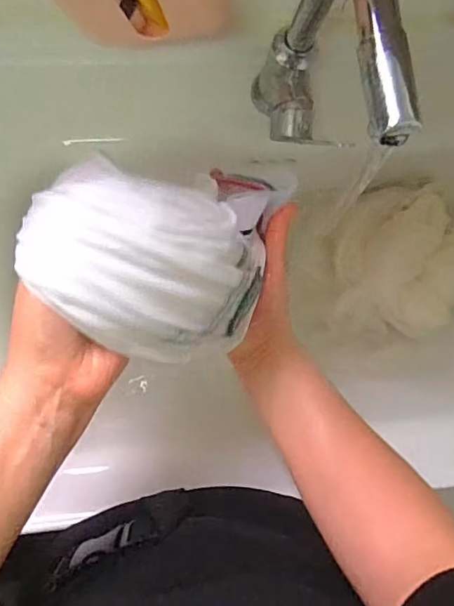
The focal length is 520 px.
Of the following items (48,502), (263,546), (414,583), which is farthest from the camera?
(48,502)

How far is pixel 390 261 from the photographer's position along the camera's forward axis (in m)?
0.567

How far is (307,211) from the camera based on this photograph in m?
0.603

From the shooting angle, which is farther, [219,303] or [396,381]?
[396,381]

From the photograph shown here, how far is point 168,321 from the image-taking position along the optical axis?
0.304 metres

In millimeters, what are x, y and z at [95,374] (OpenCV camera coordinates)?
(-77, 42, 307)

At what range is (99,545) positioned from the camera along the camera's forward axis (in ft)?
1.331

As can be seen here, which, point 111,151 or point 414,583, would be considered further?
point 111,151

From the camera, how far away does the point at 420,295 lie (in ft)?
1.906

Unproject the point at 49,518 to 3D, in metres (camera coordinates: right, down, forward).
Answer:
(-0.160, 0.193, 0.473)

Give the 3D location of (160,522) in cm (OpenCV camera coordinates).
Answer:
(-5.1, 16.8, 40.3)

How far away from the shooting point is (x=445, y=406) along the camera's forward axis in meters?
0.599

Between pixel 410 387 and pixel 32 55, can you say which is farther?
pixel 410 387

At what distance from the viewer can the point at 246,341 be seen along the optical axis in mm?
434

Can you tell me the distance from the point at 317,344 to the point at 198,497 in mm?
262

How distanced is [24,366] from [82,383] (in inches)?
1.30

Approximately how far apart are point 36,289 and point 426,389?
0.475m

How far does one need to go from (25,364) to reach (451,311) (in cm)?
48.0

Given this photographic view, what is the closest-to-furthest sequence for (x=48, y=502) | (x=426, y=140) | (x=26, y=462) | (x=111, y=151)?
(x=26, y=462), (x=48, y=502), (x=111, y=151), (x=426, y=140)

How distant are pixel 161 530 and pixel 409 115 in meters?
0.327

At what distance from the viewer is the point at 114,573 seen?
37.3 centimetres

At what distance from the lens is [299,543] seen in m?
0.387

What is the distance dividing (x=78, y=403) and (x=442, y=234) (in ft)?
1.424
